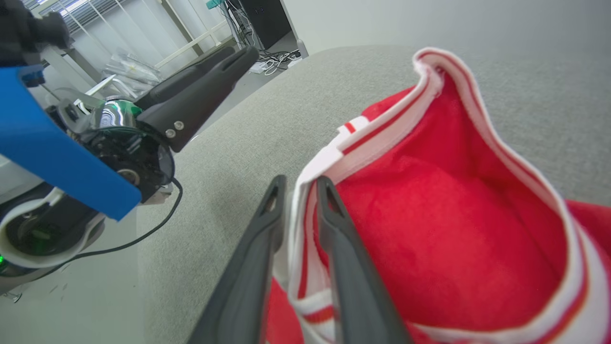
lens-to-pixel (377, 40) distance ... 70 cm
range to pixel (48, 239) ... 12 cm
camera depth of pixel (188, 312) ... 17 cm
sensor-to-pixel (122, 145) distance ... 12 cm
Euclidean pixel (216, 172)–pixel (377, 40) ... 66 cm
